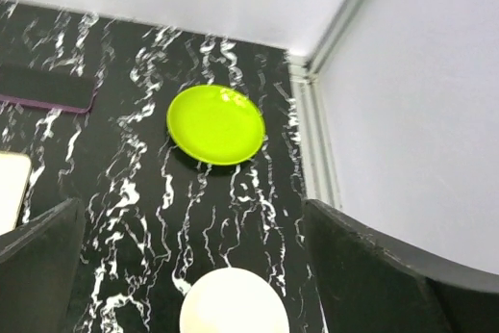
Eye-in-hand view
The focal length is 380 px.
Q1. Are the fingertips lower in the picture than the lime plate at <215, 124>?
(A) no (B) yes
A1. (B)

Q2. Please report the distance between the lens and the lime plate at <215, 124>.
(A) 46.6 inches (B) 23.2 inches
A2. (B)

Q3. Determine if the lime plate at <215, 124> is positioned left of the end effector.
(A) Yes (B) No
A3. (B)

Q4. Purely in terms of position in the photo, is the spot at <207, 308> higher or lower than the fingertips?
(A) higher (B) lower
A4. (B)

